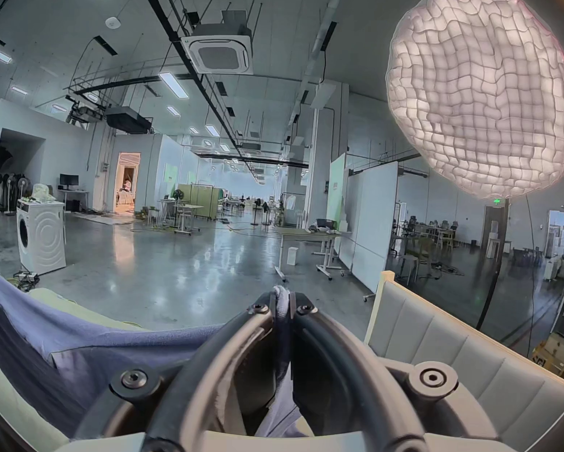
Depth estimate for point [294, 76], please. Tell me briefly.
5.33 m, roughly.

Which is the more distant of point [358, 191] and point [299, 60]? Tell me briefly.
point [299, 60]

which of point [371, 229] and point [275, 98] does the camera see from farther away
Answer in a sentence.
The more distant is point [275, 98].

